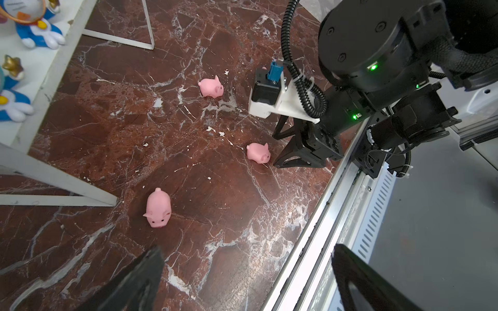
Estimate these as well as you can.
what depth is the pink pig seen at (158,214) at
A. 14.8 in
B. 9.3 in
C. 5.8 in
B

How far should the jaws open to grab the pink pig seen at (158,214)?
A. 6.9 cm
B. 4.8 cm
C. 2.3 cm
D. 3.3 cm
D

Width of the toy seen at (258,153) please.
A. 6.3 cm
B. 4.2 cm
B

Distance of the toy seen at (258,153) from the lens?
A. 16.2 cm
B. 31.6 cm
B

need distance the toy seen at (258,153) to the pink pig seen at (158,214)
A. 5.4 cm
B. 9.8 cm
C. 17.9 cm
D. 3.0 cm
C

